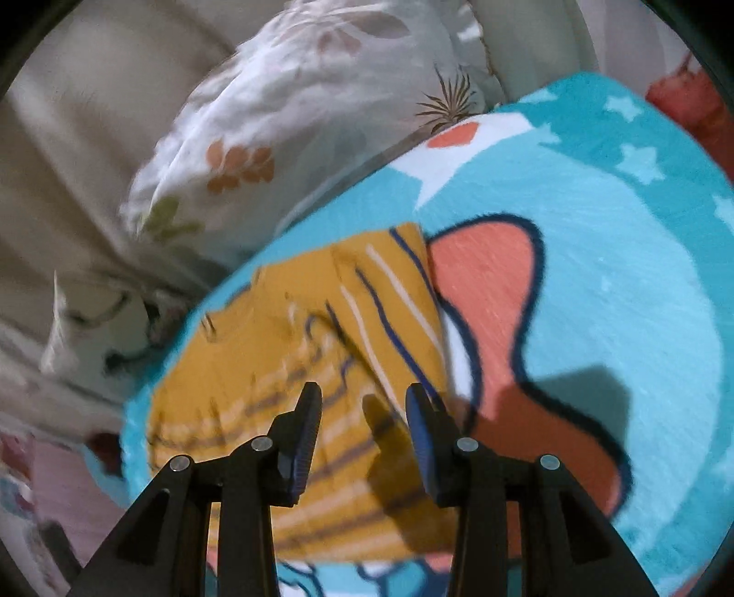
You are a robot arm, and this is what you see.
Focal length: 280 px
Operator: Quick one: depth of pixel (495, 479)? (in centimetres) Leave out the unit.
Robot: 6.0
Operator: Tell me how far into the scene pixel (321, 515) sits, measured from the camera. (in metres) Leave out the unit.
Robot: 0.157
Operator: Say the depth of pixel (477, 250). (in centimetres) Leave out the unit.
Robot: 19.0
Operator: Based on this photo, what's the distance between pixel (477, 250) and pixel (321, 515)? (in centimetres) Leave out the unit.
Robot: 21.8
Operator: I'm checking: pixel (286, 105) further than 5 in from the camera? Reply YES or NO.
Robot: YES
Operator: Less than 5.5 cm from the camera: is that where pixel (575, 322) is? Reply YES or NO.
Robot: NO
